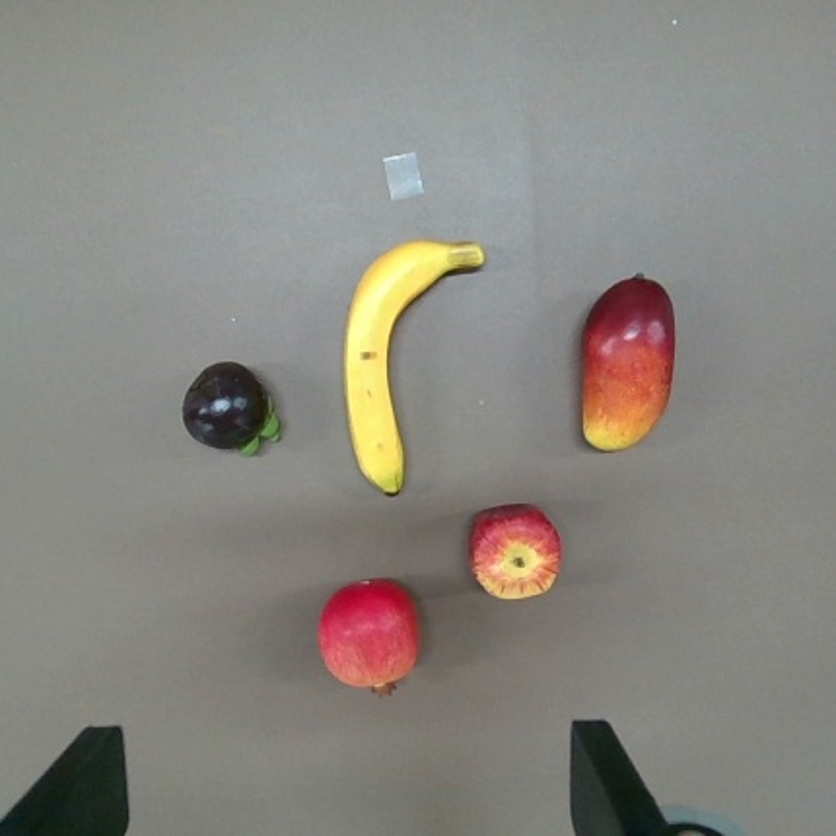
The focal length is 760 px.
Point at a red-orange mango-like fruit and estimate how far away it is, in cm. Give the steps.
Pixel: (630, 325)
Opposite edges: (627, 278), (627, 446)
Apparent size = 446 - 278 = 168 px
True size ~ 11.5 cm
Depth = focal length * true size / apparent size = 760 * 11.5 / 168 = 52.0 cm
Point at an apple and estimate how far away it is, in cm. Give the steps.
Pixel: (514, 543)
Opposite edges: (516, 504), (516, 597)
Apparent size = 597 - 504 = 93 px
True size ~ 6.5 cm
Depth = focal length * true size / apparent size = 760 * 6.5 / 93 = 53.1 cm
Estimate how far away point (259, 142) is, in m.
0.539
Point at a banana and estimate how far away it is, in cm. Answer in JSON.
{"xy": [405, 271], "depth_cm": 51.7}
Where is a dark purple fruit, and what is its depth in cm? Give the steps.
Pixel: (228, 407)
Opposite edges: (193, 435), (262, 389)
Apparent size = sqrt((262 - 193)**2 + (435 - 389)**2) = 83 px
True size ~ 5.8 cm
Depth = focal length * true size / apparent size = 760 * 5.8 / 83 = 53.1 cm
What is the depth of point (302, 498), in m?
0.584
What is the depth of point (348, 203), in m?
0.545
